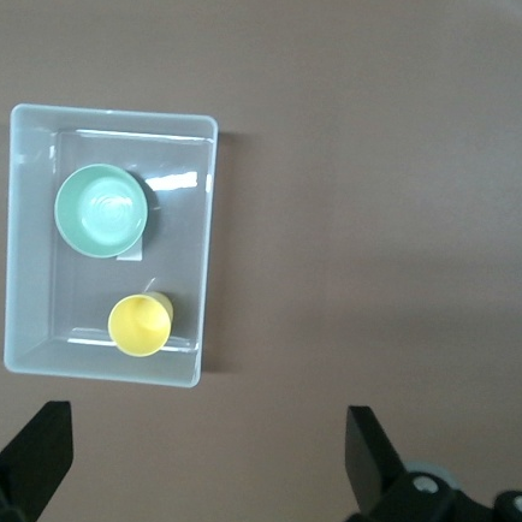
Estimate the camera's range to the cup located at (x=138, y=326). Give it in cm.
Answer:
58.5 cm
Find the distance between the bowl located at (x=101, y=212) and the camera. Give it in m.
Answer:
0.646 m
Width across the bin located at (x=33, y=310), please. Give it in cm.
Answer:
25.4 cm
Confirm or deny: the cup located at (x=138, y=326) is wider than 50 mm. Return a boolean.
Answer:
true
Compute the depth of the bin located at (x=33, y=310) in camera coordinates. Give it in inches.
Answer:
24.3 in
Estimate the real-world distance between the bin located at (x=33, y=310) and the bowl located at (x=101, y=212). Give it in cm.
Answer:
16.0 cm
